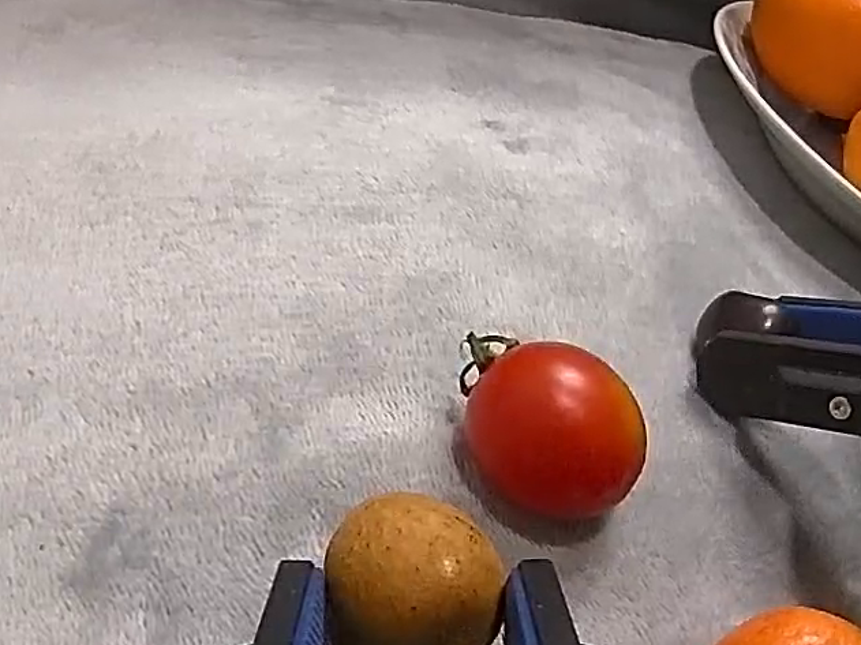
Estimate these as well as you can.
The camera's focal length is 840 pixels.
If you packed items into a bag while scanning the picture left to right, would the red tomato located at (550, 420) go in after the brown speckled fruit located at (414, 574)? yes
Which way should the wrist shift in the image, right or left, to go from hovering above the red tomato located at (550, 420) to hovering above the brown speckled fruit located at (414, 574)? left
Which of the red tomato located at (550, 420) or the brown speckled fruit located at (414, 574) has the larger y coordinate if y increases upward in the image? the red tomato
